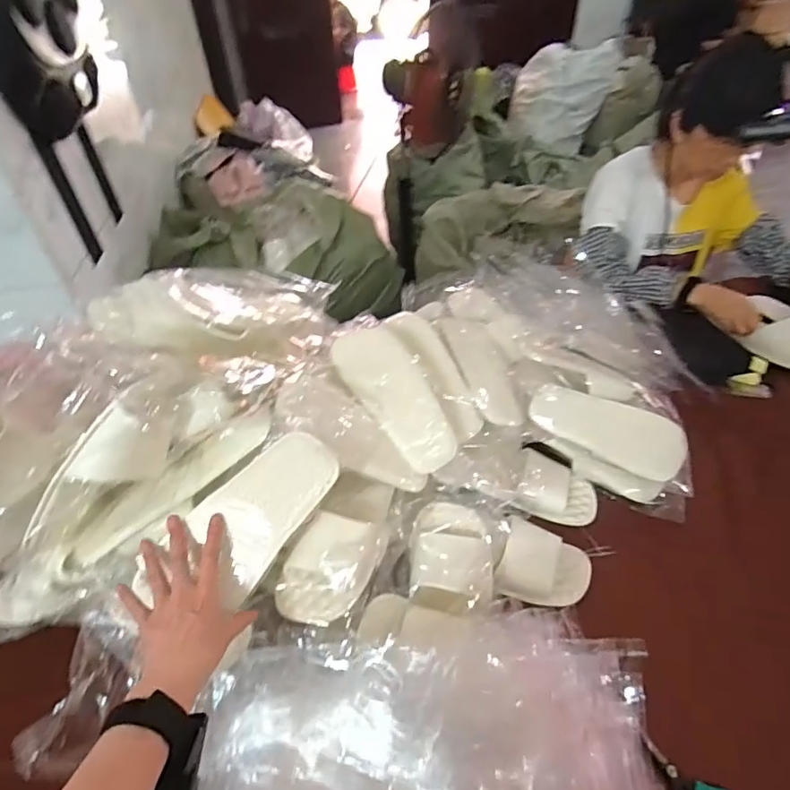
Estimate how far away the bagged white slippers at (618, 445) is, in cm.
78.0
